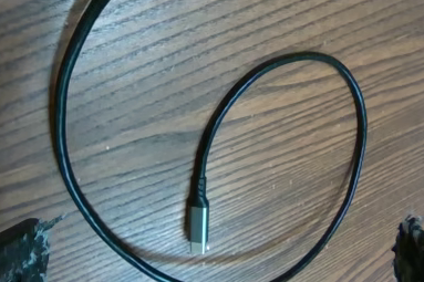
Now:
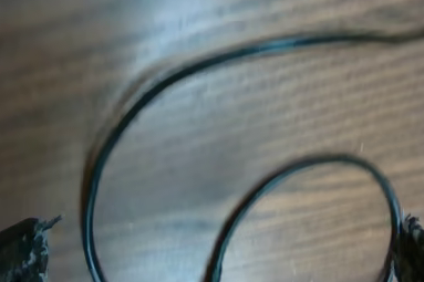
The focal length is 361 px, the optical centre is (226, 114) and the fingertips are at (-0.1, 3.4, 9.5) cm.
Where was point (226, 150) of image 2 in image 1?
[194, 57]
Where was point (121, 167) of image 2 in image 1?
[87, 82]
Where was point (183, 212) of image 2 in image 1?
[159, 126]
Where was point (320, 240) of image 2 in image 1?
[294, 139]
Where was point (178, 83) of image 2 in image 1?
out of view
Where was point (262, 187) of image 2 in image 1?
[236, 92]
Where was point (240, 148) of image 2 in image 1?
[208, 53]
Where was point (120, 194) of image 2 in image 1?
[89, 111]
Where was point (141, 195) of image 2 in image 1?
[112, 111]
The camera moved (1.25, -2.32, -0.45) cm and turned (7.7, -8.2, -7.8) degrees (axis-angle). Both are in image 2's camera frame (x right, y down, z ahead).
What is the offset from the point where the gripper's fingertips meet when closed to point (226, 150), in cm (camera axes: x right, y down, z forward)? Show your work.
Same point in image 1: (194, 57)
Lens distortion: small
Corrected for the turn = (194, 57) rotated by (-7.7, 8.2, 7.8) degrees = (250, 106)
Parallax in y = 106 - 150 = -44 px
Pixels from centre = 106 - 114 = -8 px
Depth = (focal length * move down - pixels from centre * move ahead) / parallax = (361 * (-2.32) - (-8) * (-0.45)) / (-44) = (-837.52 - 3.6) / (-44) = -841.12 / (-44) = 19.1 cm
Right of the camera = (x - centre x) * depth / focal length = (226 - 226) * 19.1 / 361 = 0.0 cm
Down from the camera = (y - centre y) * depth / focal length = (150 - 114) * 19.1 / 361 = 1.9 cm
Offset = (right, down, depth) - fingertips = (0.0, 1.9, 19.1) - (-0.1, 3.4, 9.5) = (0.1, -1.5, 9.6) cm
Between the fingers? no
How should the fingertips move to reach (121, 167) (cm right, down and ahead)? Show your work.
Same point in image 1: (87, 82)
Lens distortion: small
Corrected for the turn = (87, 82) rotated by (-7.7, 8.2, 7.8) degrees = (146, 117)
Parallax in y = 117 - 167 = -50 px
Pixels from centre = 117 - 114 = 3 px
Depth = (focal length * move down - pixels from centre * move ahead) / parallax = (361 * (-2.32) - 3 * (-0.45)) / (-50) = (-837.52 - (-1.35)) / (-50) = -836.17 / (-50) = 16.7 cm
Right of the camera = (x - centre x) * depth / focal length = (121 - 226) * 16.7 / 361 = -4.9 cm
Down from the camera = (y - centre y) * depth / focal length = (167 - 114) * 16.7 / 361 = 2.5 cm
Offset = (right, down, depth) - fingertips = (-4.9, 2.5, 16.7) - (-0.1, 3.4, 9.5) = (-4.8, -0.9, 7.2) cm
Between the fingers? no
